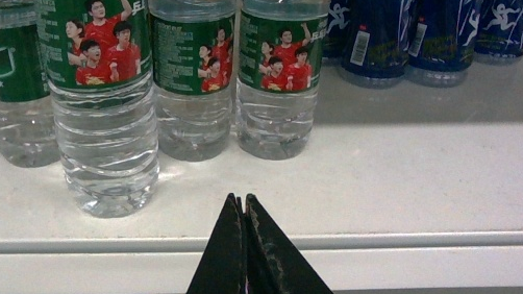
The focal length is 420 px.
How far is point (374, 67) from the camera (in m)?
0.44
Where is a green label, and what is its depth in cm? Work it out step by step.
Location: (193, 52)
Edges: (193, 23), (193, 94)
Span in pixels = 94 - 23 = 71 px
True span ≈ 5.1 cm
Distance from the camera = focal length * true span / span in pixels = 420 * 5.1 / 71 = 30.2 cm
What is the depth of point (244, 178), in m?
0.32
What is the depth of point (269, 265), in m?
0.07
